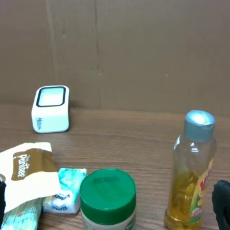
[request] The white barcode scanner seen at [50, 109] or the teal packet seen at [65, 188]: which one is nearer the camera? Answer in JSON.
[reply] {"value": "teal packet"}
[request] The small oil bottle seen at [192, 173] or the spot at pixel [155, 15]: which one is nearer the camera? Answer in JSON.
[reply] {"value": "small oil bottle seen at [192, 173]"}
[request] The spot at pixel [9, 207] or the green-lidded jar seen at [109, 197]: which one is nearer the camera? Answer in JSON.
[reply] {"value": "green-lidded jar seen at [109, 197]"}
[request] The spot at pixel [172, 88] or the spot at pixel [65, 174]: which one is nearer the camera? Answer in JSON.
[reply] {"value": "spot at pixel [65, 174]"}
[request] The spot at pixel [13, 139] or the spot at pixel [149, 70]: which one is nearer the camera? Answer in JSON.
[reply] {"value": "spot at pixel [13, 139]"}
